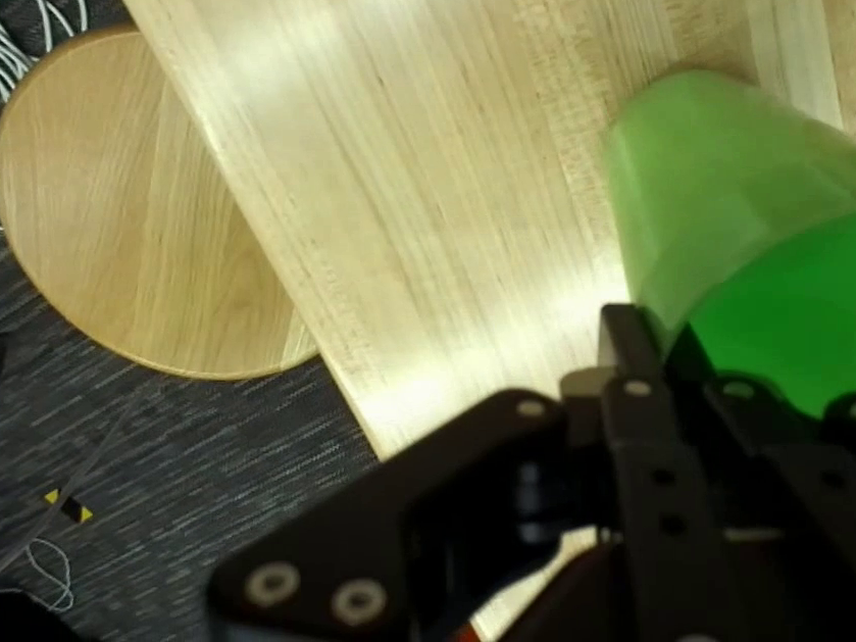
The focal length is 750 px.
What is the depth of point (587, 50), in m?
0.28
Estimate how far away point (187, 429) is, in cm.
160.7
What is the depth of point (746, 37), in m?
0.27
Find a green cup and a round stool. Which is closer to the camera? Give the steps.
Green cup: pixel (725, 162), depth ≈ 17.5 cm
Round stool: pixel (144, 213), depth ≈ 64.9 cm
Comparison: 17.5 < 64.9
Answer: green cup
